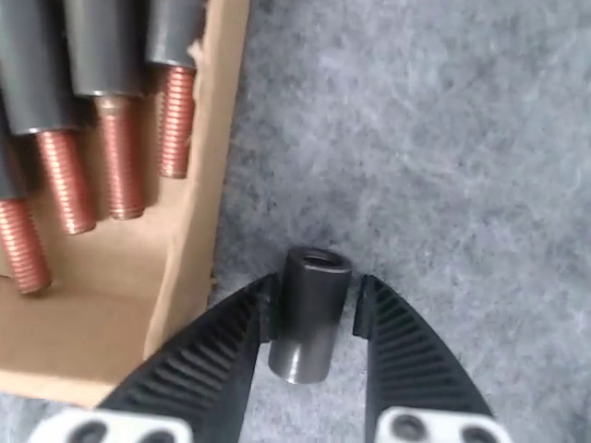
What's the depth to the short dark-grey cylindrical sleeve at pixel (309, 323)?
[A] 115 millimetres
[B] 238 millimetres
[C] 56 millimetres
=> [A] 115 millimetres
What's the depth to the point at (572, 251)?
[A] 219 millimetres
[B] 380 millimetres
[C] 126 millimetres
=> [C] 126 millimetres
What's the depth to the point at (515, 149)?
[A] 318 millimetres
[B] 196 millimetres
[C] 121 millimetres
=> [C] 121 millimetres
